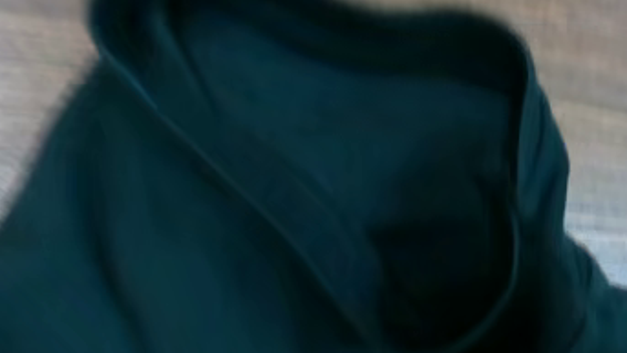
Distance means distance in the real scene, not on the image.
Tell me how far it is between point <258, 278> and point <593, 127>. ~12.8cm
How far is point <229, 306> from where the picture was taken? ~15.4cm
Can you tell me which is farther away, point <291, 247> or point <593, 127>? point <593, 127>
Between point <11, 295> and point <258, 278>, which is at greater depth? point <258, 278>
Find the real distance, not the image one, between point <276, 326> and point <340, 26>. ~8.7cm
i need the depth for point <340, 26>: ~17.5cm
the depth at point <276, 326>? ~15.6cm
